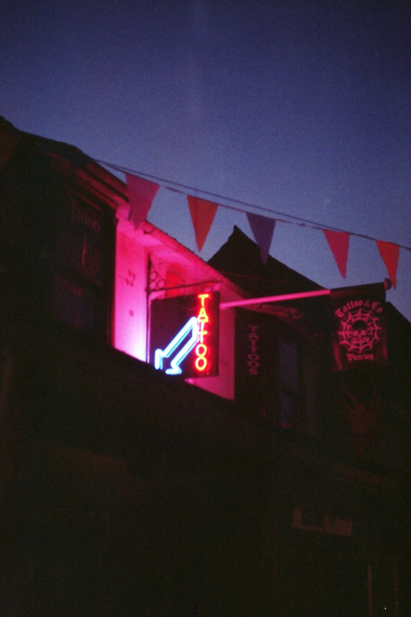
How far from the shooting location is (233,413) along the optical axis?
9984mm

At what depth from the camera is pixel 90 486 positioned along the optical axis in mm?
7984

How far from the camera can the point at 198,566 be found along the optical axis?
980 cm

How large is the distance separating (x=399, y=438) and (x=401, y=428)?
0.41m

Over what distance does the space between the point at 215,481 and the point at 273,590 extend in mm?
2080

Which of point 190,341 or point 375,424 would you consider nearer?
point 190,341

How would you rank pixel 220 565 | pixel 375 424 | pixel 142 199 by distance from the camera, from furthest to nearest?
1. pixel 375 424
2. pixel 220 565
3. pixel 142 199

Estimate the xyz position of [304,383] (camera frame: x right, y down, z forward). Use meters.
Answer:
(2.51, 1.89, 17.14)

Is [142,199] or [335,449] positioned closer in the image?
[142,199]

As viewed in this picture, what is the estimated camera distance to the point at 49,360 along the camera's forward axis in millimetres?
6660

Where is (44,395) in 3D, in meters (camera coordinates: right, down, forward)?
(-1.62, 0.88, 6.80)

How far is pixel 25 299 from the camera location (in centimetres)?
854

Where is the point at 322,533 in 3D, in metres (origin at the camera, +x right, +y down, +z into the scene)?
(2.36, 4.53, 13.58)

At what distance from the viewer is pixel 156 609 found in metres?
8.73

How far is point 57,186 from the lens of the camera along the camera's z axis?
30.9 ft

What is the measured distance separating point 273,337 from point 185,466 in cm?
600

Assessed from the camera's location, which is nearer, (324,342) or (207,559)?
(207,559)

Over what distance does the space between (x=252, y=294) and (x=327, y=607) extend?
708 centimetres

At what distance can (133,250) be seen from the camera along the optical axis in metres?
11.6

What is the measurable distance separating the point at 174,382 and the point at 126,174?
272 cm

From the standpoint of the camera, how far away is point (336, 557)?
46.2 ft

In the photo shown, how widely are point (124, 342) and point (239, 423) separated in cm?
227

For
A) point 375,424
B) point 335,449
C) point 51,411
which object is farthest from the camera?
point 375,424
